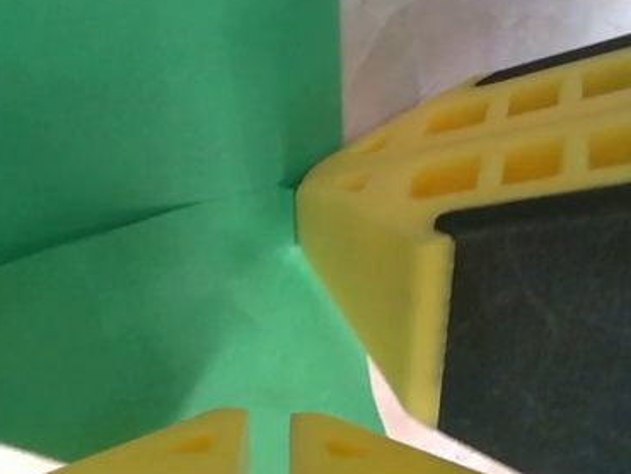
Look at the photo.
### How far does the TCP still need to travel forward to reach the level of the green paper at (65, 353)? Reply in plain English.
The approach-axis offset between the TCP and the green paper at (65, 353) is 0.9 centimetres.

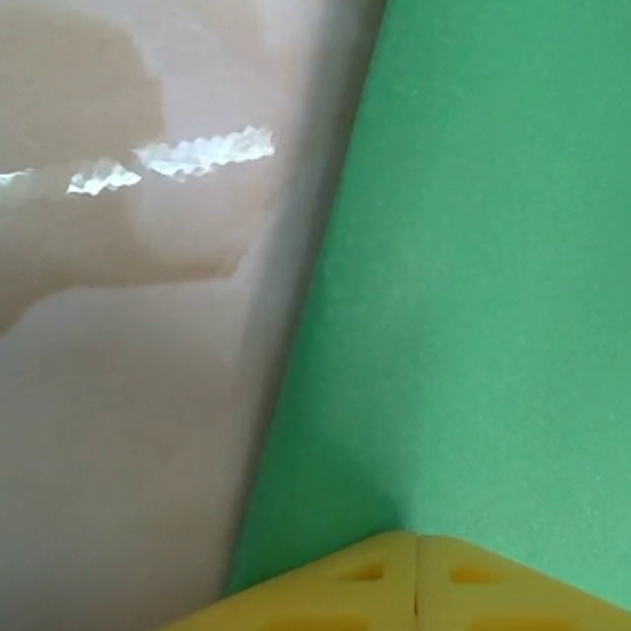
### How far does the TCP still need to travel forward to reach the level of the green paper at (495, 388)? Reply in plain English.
The approach-axis offset between the TCP and the green paper at (495, 388) is 1.7 centimetres.

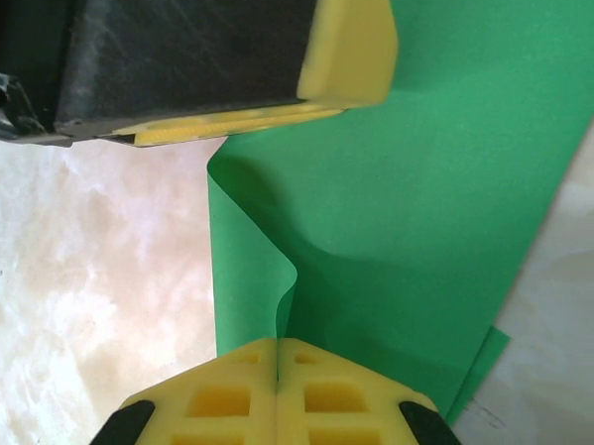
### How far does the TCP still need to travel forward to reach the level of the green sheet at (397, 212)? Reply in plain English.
The approach-axis offset between the TCP and the green sheet at (397, 212) is 2.4 centimetres.

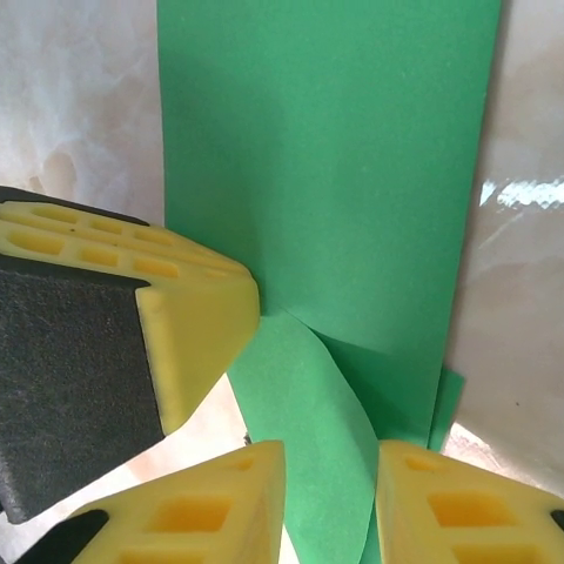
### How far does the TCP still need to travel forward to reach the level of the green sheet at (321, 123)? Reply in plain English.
The approach-axis offset between the TCP and the green sheet at (321, 123) is 4.1 centimetres.

